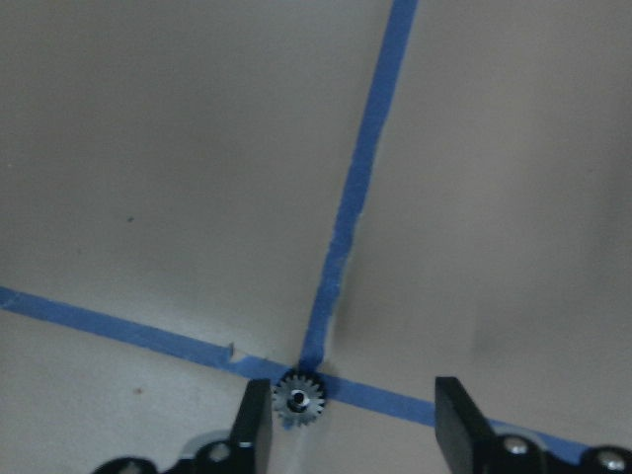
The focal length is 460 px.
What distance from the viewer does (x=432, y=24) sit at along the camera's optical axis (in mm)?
187

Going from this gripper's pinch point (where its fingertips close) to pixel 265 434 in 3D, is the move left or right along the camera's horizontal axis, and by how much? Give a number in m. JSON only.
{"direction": "left", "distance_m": 0.027}

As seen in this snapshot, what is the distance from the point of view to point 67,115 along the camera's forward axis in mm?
204

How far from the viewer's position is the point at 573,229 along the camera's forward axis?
0.184 m

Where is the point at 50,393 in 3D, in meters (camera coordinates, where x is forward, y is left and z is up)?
(0.209, 0.122, -0.072)

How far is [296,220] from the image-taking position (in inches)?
7.69

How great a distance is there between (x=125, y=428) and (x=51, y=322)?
58 mm

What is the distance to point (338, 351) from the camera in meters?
0.195

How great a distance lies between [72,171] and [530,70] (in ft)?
0.655

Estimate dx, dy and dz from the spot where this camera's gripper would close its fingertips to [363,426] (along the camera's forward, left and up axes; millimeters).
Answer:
(35, -8, -23)

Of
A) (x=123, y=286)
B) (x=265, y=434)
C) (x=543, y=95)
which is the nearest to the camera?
(x=265, y=434)

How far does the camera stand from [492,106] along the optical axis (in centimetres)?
18.6

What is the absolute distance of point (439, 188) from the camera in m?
0.189

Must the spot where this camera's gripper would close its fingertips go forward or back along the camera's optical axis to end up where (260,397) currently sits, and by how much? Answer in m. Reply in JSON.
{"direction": "back", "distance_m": 0.020}

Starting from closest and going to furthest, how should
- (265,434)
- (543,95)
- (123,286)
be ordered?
(265,434) → (543,95) → (123,286)

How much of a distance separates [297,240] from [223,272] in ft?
0.116

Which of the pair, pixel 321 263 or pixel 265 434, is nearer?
pixel 265 434

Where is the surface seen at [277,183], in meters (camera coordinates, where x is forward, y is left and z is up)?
(0.196, 0.017, 0.023)

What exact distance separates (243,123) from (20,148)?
10.4 centimetres

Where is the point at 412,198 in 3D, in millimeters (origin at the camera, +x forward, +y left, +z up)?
(190, -39, 16)

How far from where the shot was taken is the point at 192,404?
0.203 m

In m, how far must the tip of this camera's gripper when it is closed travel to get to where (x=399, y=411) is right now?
0.043

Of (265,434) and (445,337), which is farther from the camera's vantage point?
(445,337)

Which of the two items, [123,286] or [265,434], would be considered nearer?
[265,434]

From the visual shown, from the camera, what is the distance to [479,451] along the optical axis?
0.372ft

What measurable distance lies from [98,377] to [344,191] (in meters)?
0.138

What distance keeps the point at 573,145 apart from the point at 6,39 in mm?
250
